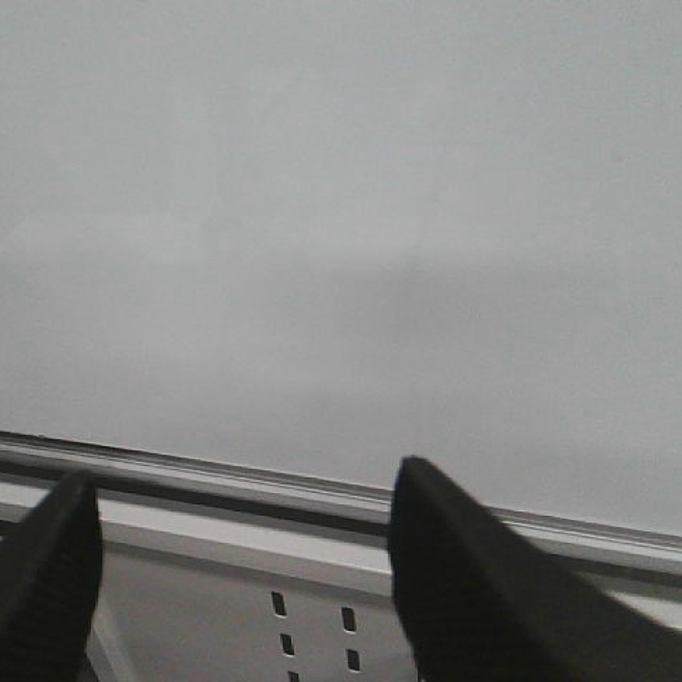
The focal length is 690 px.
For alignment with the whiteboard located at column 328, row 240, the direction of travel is right.
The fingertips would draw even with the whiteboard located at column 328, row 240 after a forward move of 0.132 meters.
